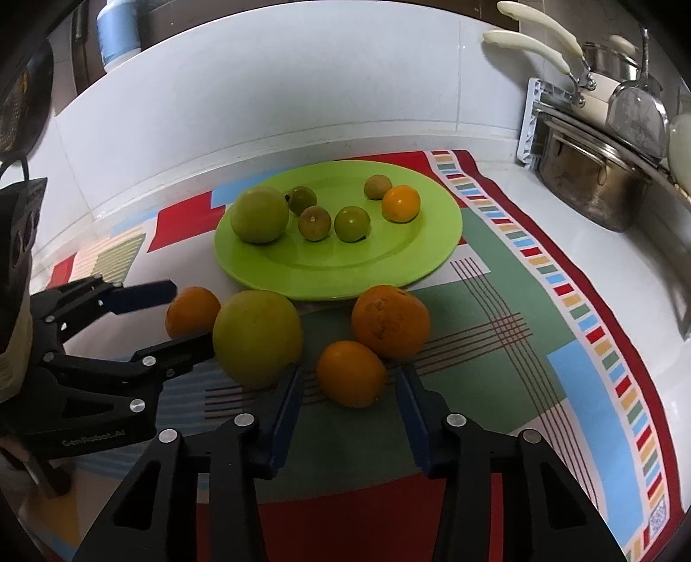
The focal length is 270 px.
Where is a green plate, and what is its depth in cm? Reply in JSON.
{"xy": [429, 266], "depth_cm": 16.9}
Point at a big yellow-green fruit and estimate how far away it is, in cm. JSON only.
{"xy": [257, 337], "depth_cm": 11.6}
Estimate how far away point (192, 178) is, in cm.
28.1
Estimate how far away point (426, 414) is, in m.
0.08
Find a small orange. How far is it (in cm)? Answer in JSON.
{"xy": [351, 374], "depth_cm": 11.7}
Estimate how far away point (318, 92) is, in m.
0.26
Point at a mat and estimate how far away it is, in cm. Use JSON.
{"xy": [497, 294], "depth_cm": 17.3}
